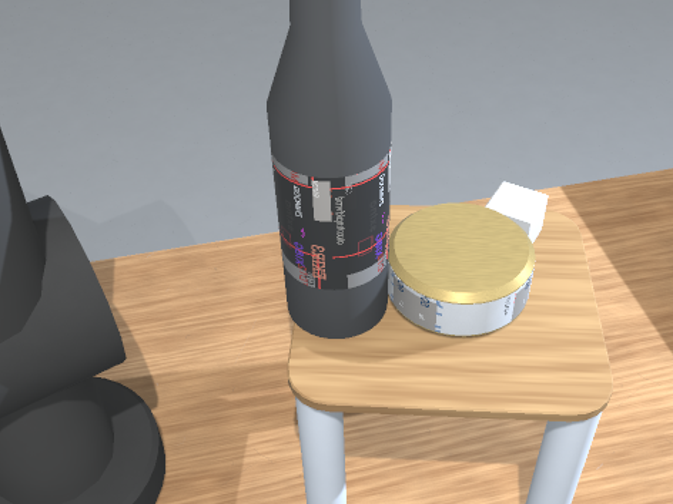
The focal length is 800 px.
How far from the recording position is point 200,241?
1.891m

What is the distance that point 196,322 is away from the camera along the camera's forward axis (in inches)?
26.73

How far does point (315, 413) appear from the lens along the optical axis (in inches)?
17.13

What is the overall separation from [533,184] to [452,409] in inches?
65.85

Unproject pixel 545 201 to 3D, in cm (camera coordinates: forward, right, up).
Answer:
(49.7, 13.0, 3.1)

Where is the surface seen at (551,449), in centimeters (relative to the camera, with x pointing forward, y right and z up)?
(45.0, 12.2, -11.2)

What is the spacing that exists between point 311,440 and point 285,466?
0.129m

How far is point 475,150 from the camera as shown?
6.978ft

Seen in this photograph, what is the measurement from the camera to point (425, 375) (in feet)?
1.425

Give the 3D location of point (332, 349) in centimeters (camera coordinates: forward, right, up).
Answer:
(45.0, -0.2, -5.5)

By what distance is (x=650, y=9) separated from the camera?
2.685m

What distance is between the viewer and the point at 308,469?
1.570ft

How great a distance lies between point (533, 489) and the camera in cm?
48.7

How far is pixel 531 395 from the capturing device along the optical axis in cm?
42.2
